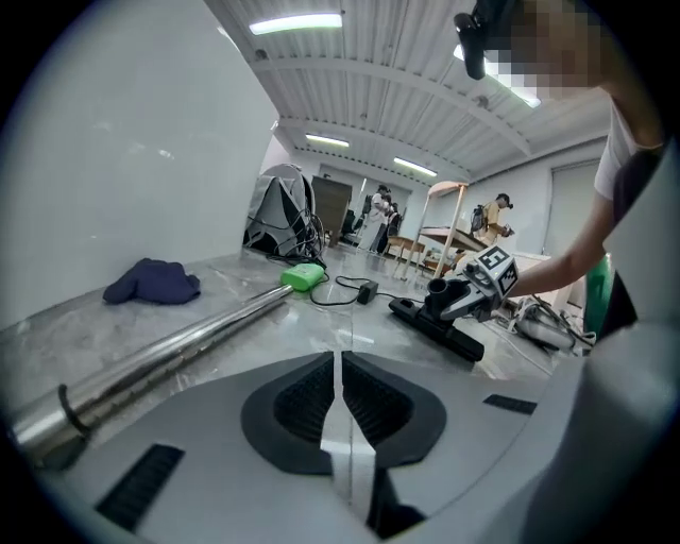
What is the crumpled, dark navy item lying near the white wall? A piece of cloth
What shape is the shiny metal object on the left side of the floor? It is a long, straight cylinder.
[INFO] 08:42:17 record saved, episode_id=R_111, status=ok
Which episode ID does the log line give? The log line gives the episode ID R_111.
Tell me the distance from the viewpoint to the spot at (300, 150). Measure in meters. 4.80
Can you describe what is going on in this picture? A wide-angle camera looks across a glossy floor in a bright room with a ridged ceiling and strip lights. A metal tube, a dark cloth, a green object and a black floor tool lie on the floor, and a person on the right is reaching toward the black tool. A few other people are standing in the background.
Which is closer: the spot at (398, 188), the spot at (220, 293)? spot at (220, 293)
